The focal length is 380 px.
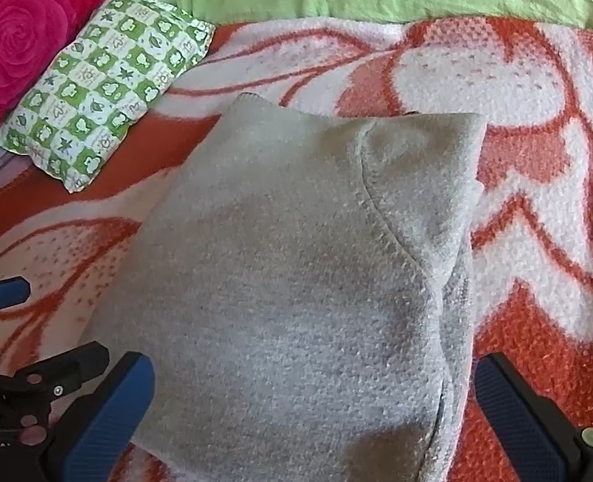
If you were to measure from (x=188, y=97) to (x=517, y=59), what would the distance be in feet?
1.46

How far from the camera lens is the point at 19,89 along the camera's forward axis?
43.4cm

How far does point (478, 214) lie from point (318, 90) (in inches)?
9.20

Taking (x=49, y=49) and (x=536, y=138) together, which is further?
(x=49, y=49)

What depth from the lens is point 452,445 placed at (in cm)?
14.0

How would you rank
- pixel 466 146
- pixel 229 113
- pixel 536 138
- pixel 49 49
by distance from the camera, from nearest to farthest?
pixel 466 146 < pixel 536 138 < pixel 229 113 < pixel 49 49

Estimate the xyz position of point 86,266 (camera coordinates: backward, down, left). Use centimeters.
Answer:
(-35.0, 2.5, 21.7)

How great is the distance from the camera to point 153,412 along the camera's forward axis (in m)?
0.17

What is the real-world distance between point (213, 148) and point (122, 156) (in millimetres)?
262

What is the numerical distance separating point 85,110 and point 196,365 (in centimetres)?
47.4

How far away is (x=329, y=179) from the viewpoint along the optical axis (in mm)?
241

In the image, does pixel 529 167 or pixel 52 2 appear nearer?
pixel 529 167

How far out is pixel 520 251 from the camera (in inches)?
9.20

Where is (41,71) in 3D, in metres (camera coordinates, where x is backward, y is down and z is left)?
(-0.460, -0.267, 0.406)

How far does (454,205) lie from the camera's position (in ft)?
0.64

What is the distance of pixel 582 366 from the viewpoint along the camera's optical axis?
17.1 cm

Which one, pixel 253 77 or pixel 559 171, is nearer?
pixel 559 171

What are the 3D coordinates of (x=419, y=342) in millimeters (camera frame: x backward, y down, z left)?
(-154, 44, -53)

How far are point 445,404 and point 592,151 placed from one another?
0.28 metres

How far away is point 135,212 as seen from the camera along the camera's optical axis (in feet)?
1.28

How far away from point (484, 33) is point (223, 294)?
40.6 cm

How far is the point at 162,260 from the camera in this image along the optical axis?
230mm

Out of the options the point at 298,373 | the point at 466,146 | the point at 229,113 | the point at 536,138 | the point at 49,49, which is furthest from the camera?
the point at 49,49
